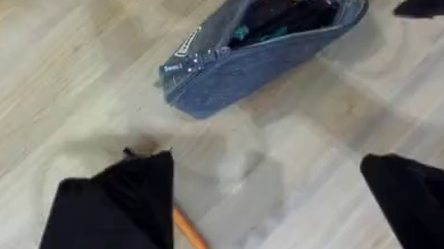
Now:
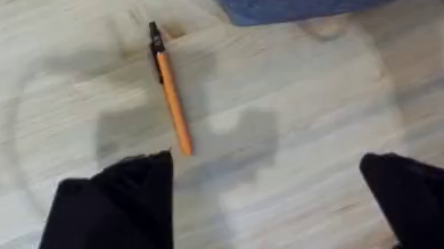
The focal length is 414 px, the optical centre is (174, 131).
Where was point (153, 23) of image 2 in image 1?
[126, 148]
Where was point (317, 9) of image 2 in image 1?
[262, 80]
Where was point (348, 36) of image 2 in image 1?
[303, 87]
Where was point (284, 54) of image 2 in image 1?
[253, 125]
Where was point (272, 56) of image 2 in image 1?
[244, 132]
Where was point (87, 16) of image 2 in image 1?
[66, 167]
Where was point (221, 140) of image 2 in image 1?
[231, 227]
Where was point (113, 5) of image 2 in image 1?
[86, 147]
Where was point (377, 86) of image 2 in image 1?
[351, 118]
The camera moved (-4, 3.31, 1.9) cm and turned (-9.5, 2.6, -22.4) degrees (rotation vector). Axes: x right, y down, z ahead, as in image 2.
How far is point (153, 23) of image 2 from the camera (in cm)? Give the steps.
Same point in image 1: (126, 148)
Lens distortion: small
Without the rotation = (126, 148) rotated by (9.5, -2.6, 22.4) degrees = (117, 57)
Parallax in x = 117 - 153 = -36 px
Pixels from centre = 117 - 174 = -57 px
Depth = (focal length * move right - pixels from centre * move ahead) / parallax = (414 * (-4) - (-57) * 1.9) / (-36) = (-1656 - (-108.3)) / (-36) = -1547.7 / (-36) = 43.0 cm
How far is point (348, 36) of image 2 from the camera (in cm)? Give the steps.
Same point in image 1: (303, 87)
Lens distortion: small
Without the rotation = (303, 87) rotated by (9.5, -2.6, 22.4) degrees = (306, 69)
Parallax in x = 306 - 348 = -42 px
Pixels from centre = 306 - 174 = 132 px
Depth = (focal length * move right - pixels from centre * move ahead) / parallax = (414 * (-4) - 132 * 1.9) / (-42) = (-1656 - 250.8) / (-42) = -1906.8 / (-42) = 45.4 cm
